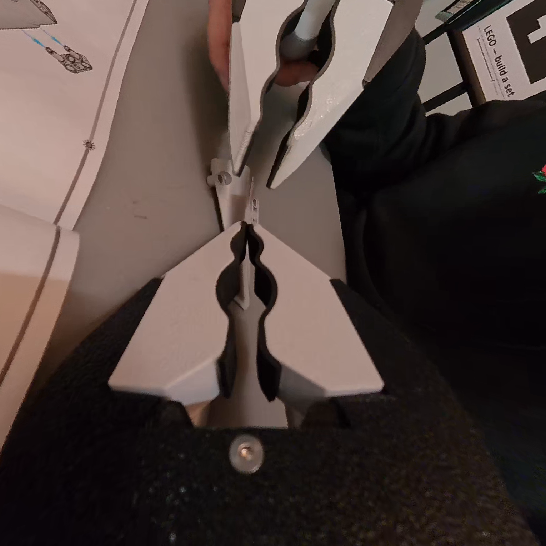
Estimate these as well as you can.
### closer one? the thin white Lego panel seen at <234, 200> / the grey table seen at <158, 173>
The grey table.

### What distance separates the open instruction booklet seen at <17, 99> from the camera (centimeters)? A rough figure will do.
8 centimeters.

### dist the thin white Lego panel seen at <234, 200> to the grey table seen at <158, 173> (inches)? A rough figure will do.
2 inches.

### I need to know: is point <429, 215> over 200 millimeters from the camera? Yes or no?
Yes.

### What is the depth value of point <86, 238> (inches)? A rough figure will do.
4 inches.

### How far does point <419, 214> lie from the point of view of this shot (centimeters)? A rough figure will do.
31 centimeters.

